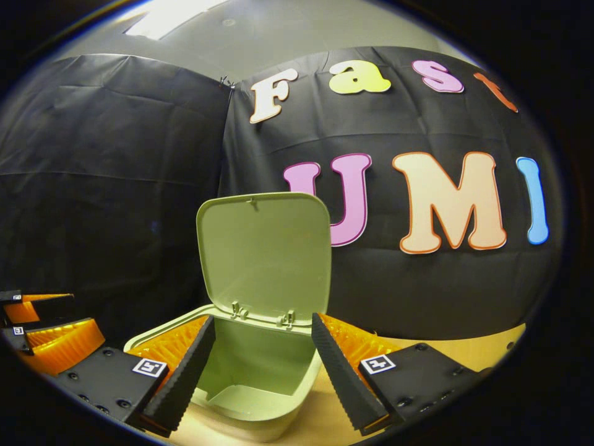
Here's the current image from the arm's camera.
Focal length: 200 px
What's the depth of the spot at pixel [398, 223] in this frame, in cm? around 49.2 cm
Check if the spot at pixel [307, 304] is closer to camera than the spot at pixel [239, 92]. yes
closest to cam between the spot at pixel [241, 91] and the spot at pixel [127, 226]? the spot at pixel [127, 226]
Find out if the spot at pixel [299, 176] is farther than 29 cm from the camera yes
What's the camera's distance to the spot at pixel [153, 189], in cm? around 54.8 cm
distance from the spot at pixel [239, 92] to the spot at pixel [398, 223], in cm? around 102.8 cm
